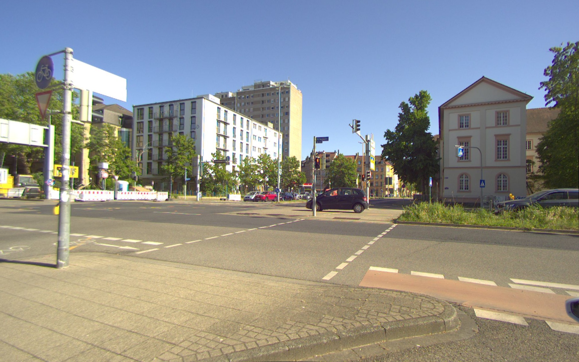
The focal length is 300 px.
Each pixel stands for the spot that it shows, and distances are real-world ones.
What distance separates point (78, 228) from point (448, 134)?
137ft

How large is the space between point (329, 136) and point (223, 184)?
3424cm

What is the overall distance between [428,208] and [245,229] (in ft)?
27.9

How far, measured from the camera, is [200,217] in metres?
12.8

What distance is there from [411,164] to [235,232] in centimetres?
3604

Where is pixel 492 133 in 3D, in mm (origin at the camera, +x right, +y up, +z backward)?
(25282, 5986, -37341)

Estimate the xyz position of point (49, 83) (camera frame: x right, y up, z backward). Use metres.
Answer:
(-4.18, 1.66, -5.13)

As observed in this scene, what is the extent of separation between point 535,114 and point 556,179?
32.7 meters

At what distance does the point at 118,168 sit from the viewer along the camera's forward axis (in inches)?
2089

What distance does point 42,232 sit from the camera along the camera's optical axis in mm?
8263

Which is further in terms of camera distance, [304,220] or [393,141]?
[393,141]

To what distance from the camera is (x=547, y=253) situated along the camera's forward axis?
22.7 ft

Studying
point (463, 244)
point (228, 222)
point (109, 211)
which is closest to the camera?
point (463, 244)

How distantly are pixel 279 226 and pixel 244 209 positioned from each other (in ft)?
24.3

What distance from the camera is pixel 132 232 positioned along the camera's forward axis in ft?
28.1

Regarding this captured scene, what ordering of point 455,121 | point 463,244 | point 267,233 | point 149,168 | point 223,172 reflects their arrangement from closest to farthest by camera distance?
point 463,244 → point 267,233 → point 455,121 → point 223,172 → point 149,168

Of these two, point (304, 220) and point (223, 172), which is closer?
point (304, 220)

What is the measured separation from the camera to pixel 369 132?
89.3ft

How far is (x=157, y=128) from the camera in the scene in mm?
60553

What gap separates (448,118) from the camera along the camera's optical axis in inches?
1560

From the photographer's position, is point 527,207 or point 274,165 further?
point 274,165

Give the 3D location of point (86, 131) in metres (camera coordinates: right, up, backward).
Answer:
(-41.93, 10.19, -60.69)

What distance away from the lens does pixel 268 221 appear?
39.1 feet
